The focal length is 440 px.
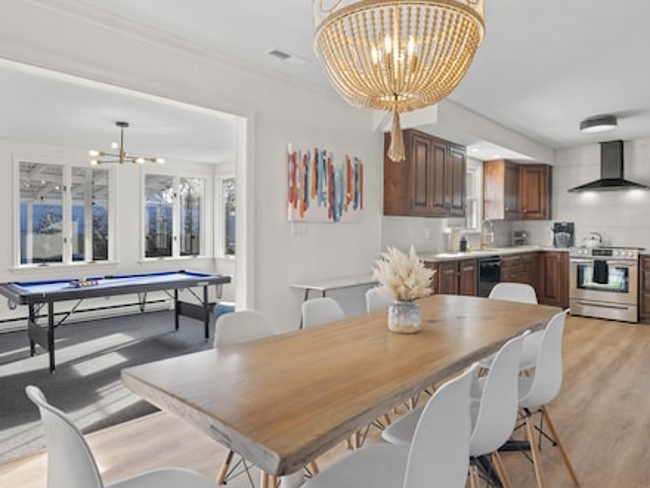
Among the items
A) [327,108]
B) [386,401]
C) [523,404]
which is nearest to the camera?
[386,401]

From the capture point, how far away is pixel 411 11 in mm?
1422

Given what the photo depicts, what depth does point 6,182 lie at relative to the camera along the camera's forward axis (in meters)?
5.68

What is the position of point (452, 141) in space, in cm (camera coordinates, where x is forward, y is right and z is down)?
(507, 151, -122)

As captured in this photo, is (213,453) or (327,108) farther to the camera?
(327,108)

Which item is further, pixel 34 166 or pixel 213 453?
pixel 34 166

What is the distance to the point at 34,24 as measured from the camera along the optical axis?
237cm

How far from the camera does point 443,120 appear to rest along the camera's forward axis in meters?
4.25

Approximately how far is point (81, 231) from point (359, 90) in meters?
6.10

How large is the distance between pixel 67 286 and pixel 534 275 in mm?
6138

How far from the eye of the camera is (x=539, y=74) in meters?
3.57

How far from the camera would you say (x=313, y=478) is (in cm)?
138

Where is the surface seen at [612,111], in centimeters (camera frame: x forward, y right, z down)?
(471, 319, -147)

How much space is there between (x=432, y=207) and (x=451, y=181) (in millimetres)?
552

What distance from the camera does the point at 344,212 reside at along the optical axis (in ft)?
13.8

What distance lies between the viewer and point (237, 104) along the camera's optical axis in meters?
3.34

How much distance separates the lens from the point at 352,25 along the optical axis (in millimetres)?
1483

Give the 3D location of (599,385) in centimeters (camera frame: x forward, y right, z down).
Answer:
(348, 221, 113)

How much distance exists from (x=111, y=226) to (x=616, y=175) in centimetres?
760

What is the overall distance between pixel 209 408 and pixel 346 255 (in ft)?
10.2

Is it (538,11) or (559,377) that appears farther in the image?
(538,11)

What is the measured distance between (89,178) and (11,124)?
5.40 ft

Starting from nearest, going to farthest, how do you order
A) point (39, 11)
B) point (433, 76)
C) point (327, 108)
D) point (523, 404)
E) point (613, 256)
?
1. point (433, 76)
2. point (523, 404)
3. point (39, 11)
4. point (327, 108)
5. point (613, 256)
